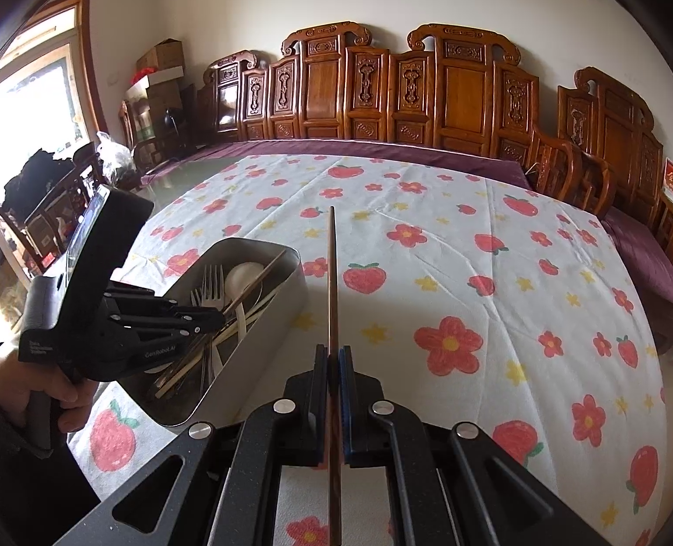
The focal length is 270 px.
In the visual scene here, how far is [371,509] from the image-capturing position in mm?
134

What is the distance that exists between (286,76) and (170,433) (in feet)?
5.35

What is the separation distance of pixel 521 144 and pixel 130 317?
1.34m

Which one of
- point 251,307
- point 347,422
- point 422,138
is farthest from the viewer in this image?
point 422,138

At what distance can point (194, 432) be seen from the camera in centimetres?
6.0

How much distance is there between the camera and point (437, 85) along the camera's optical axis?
93.6 cm

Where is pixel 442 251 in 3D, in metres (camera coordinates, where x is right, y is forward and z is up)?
(0.141, 0.339, 0.030)

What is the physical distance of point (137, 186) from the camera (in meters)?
1.39

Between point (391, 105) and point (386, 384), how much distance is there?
1255 mm

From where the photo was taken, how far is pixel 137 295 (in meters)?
0.18

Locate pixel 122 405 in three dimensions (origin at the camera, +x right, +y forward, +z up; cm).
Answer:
(-23.1, 19.5, -13.8)

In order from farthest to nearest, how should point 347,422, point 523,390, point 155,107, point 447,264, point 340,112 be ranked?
point 155,107 → point 340,112 → point 447,264 → point 523,390 → point 347,422

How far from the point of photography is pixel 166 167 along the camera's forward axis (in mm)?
1302

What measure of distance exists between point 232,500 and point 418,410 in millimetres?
188

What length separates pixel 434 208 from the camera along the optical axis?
428mm

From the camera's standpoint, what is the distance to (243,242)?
302mm

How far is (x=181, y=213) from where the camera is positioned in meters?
0.52

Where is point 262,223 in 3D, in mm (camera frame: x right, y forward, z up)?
(-121, 428, 82)

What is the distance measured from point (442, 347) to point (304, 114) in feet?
4.67

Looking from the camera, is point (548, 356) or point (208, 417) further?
point (548, 356)

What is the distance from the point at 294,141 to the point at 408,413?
1.43 meters

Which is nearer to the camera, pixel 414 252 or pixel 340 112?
pixel 414 252
